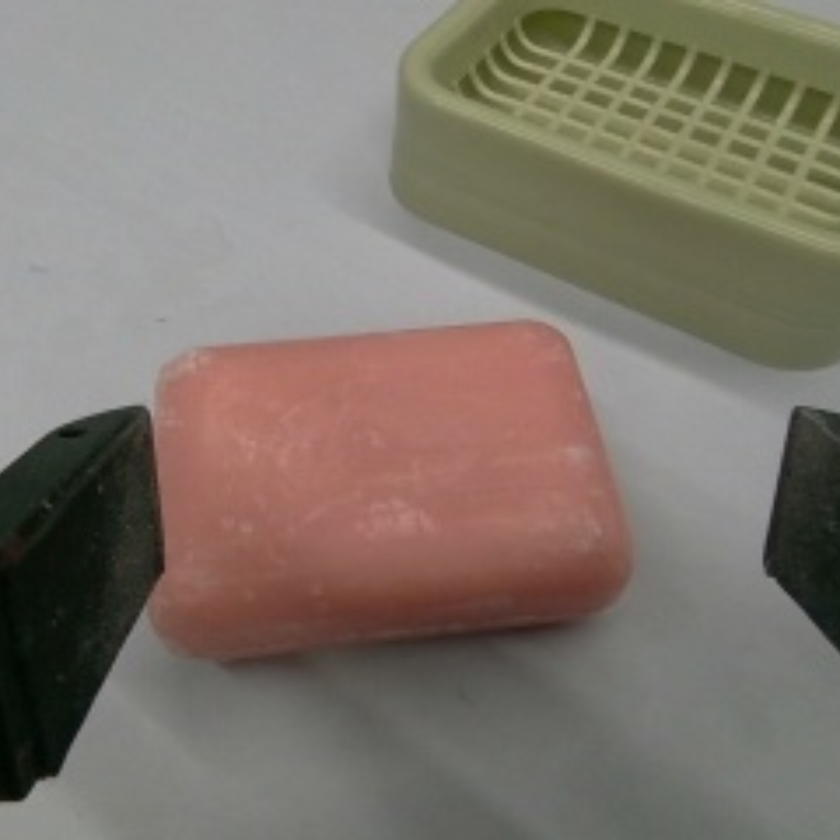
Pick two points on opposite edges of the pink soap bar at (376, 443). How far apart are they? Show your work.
Real span ≈ 5.2 cm
Edge pixels: (366, 337), (396, 636)
Span in the image = √((396 - 366)² + (636 - 337)²) = 301 px
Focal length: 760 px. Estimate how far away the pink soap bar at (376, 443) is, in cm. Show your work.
Depth = focal length · real span / span in the image = 760 · 5.2 / 301 = 13.1 cm
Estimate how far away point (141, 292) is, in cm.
18.2
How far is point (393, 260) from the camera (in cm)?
18.8
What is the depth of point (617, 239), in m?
0.167
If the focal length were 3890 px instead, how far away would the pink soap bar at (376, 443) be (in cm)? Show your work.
Depth = focal length · real span / span in the image = 3890 · 5.2 / 301 = 67.2 cm
